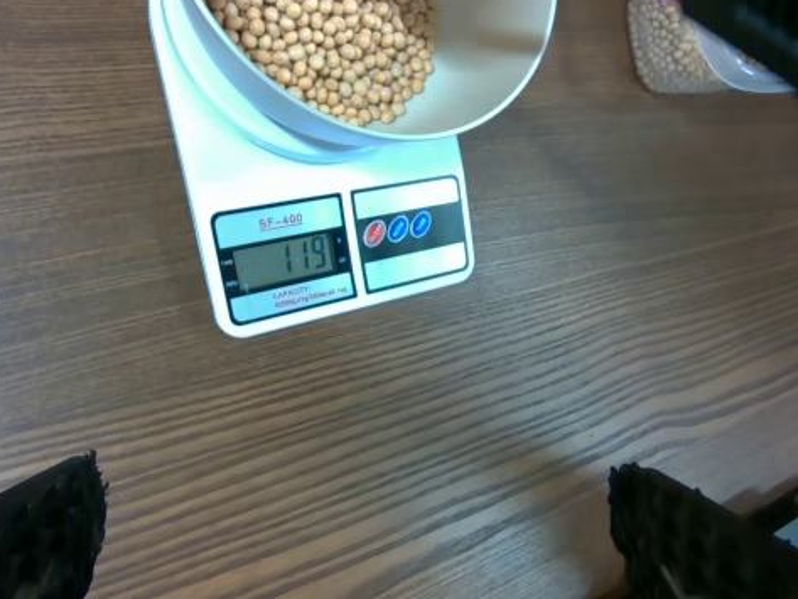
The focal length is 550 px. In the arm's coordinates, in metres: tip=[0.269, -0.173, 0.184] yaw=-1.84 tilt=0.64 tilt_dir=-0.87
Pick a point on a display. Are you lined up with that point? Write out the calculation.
Display: at (280, 262)
Going straight down, the gripper lands at: (219, 381)
Gap right in the picture ~ 0.026 m
Gap up in the picture ~ 0.060 m
Picture right, in the arm's axes = (cos(yaw), sin(yaw)) = (cos(-1.84), sin(-1.84)) = (-0.266, -0.964)
Picture up, in the arm's axes = (-sin(yaw), cos(yaw)) = (0.964, -0.266)
Move = gap right * picture right + gap up * picture up = 0.026 * (-0.266, -0.964) + 0.060 * (0.964, -0.266) = (0.051, -0.041) m
Goal = tip + move = (0.269, -0.173) + (0.051, -0.041) = (0.320, -0.214) m
Length of the move = sqrt(0.051**2 + (-0.041)**2) = 0.065 m
Lined up (within 0.02 m)? 0.065 >= 0.02, so no
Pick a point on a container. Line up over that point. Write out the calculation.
Container: at (495, 24)
Going straight down, the gripper lands at: (219, 381)
Gap right in the picture ~ 0.113 m
Gap up in the picture ~ 0.173 m
Picture right, in the arm's axes = (cos(yaw), sin(yaw)) = (cos(-1.84), sin(-1.84)) = (-0.266, -0.964)
Picture up, in the arm's axes = (-sin(yaw), cos(yaw)) = (0.964, -0.266)
Move = gap right * picture right + gap up * picture up = 0.113 * (-0.266, -0.964) + 0.173 * (0.964, -0.266) = (0.137, -0.155) m
Goal = tip + move = (0.269, -0.173) + (0.137, -0.155) = (0.406, -0.328) m
Length of the move = sqrt(0.137**2 + (-0.155)**2) = 0.207 m
Lined up before moving (within 0.02 m)? 0.207 >= 0.02, so no
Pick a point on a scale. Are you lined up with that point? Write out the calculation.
Scale: at (333, 221)
Going straight down, the gripper lands at: (219, 381)
Gap right in the picture ~ 0.052 m
Gap up in the picture ~ 0.082 m
Picture right, in the arm's axes = (cos(yaw), sin(yaw)) = (cos(-1.84), sin(-1.84)) = (-0.266, -0.964)
Picture up, in the arm's axes = (-sin(yaw), cos(yaw)) = (0.964, -0.266)
Move = gap right * picture right + gap up * picture up = 0.052 * (-0.266, -0.964) + 0.082 * (0.964, -0.266) = (0.065, -0.072) m
Goal = tip + move = (0.269, -0.173) + (0.065, -0.072) = (0.334, -0.245) m
Length of the move = sqrt(0.065**2 + (-0.072)**2) = 0.097 m
Lined up (within 0.02 m)? 0.097 >= 0.02, so no
